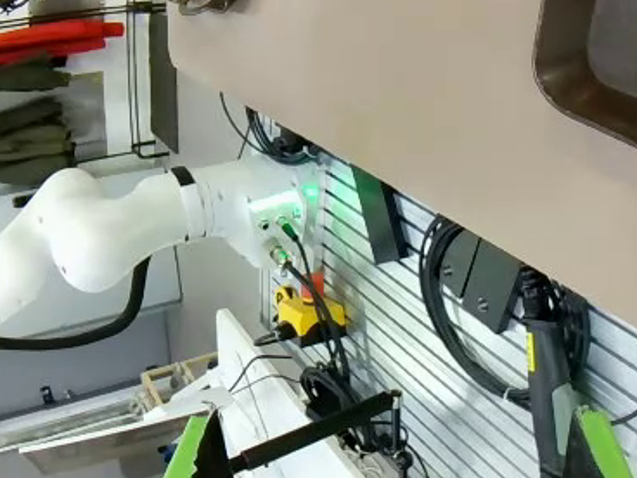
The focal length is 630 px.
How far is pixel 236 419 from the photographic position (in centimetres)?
130.0

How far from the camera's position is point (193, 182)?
93.4cm

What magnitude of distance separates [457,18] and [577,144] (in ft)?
0.44

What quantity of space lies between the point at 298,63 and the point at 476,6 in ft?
0.90

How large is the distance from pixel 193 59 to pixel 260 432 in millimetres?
732

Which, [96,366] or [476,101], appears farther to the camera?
[96,366]

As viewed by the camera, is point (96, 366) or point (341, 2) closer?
point (341, 2)

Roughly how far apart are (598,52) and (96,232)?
2.274 ft

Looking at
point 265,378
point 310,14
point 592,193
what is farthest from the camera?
point 265,378

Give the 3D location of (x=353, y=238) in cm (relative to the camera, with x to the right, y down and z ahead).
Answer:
(5.0, -0.1, 89.5)

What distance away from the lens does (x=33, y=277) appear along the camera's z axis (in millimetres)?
831

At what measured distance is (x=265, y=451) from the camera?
658 mm

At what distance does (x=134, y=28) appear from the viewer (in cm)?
402.6

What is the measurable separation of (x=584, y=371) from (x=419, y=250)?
0.792ft

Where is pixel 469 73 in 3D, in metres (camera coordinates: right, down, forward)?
(0.105, -0.117, 0.423)

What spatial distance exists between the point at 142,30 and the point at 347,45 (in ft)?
12.87

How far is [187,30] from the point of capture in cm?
92.4

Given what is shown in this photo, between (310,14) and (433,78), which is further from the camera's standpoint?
(310,14)

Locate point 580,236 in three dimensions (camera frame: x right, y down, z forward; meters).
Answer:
(0.161, -0.002, 0.364)

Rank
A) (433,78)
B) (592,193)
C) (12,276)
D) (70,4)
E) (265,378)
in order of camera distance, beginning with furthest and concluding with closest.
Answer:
(70,4), (265,378), (12,276), (433,78), (592,193)

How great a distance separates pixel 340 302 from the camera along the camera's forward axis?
0.97m

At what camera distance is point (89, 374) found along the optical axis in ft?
15.46

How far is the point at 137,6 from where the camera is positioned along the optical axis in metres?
3.97
